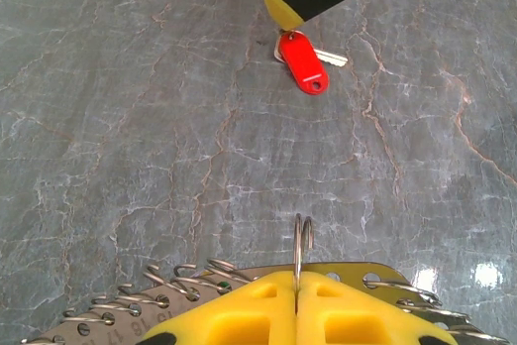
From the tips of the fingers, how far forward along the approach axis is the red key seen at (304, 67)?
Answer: 7.6 inches
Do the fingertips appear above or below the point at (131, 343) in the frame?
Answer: above
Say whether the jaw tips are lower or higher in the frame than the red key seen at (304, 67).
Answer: lower
